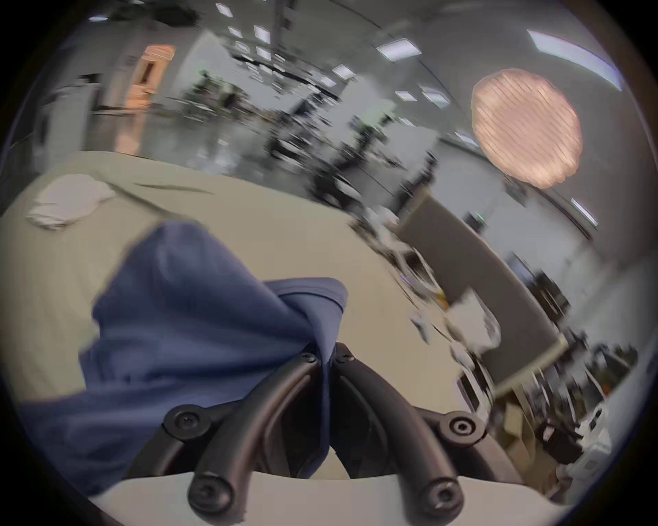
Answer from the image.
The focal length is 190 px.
Question: What is the distance between the camera and the spot at pixel 179,145 (m)?
Answer: 1.89 meters

Question: Give me the depth of the spot at pixel 310,198. (Unit: m)
Answer: 2.50 meters

Question: What is the distance between the camera and the spot at pixel 237,152 (m)?
Answer: 2.67 meters

Question: Need to know how much deeper the spot at pixel 351,150 is than the spot at pixel 370,254. (Unit: m)
Answer: 1.63 meters

Question: Any idea how far the spot at pixel 310,198 is from the spot at pixel 351,150 (m)?
Answer: 0.93 meters

Question: Of the spot at pixel 428,270 and the spot at pixel 317,182, which one is farther from the camera?
Answer: The spot at pixel 317,182

